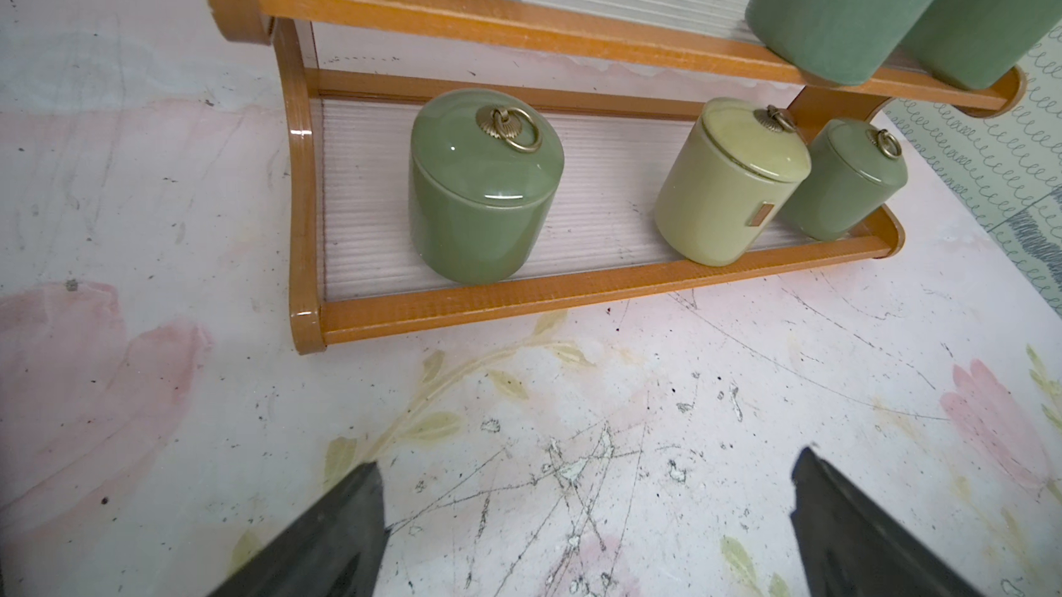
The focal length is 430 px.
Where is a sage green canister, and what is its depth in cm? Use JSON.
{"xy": [484, 144], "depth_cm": 19.4}
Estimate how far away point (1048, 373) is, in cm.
43.4
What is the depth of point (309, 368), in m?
0.215
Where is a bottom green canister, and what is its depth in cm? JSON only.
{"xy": [859, 170], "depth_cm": 32.8}
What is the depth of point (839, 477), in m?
0.086
